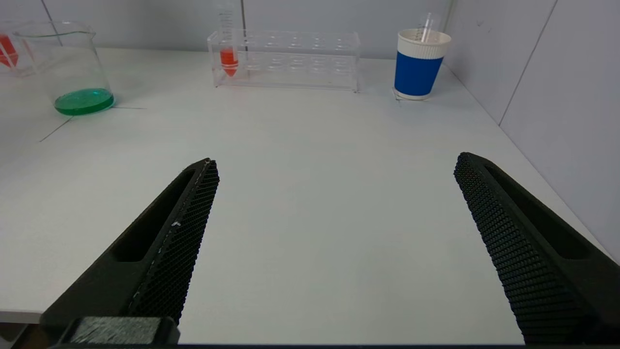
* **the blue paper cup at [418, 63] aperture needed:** 6.4 cm
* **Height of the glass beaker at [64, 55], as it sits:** 10.4 cm
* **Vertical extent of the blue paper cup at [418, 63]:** 8.8 cm
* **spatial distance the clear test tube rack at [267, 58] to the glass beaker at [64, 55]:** 29.2 cm
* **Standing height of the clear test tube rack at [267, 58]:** 3.9 cm
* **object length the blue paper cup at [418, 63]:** 8.9 cm
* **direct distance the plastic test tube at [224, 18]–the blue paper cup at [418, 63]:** 40.4 cm
